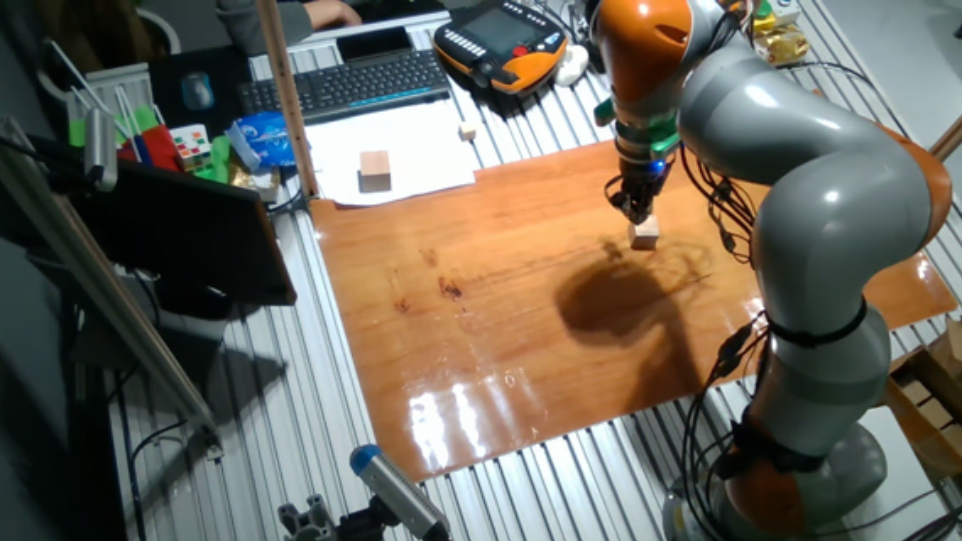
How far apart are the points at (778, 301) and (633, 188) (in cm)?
47.5
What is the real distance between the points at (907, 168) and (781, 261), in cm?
15.4
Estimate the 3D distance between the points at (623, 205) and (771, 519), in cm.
54.1
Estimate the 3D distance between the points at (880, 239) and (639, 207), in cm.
57.3
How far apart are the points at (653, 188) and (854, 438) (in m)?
0.510
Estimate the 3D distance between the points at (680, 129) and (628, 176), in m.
0.290
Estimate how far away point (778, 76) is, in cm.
87.7
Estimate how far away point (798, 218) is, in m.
0.754
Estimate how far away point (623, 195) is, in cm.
124.9
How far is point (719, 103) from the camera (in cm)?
87.8
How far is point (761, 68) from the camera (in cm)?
88.1
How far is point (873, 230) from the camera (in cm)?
74.7
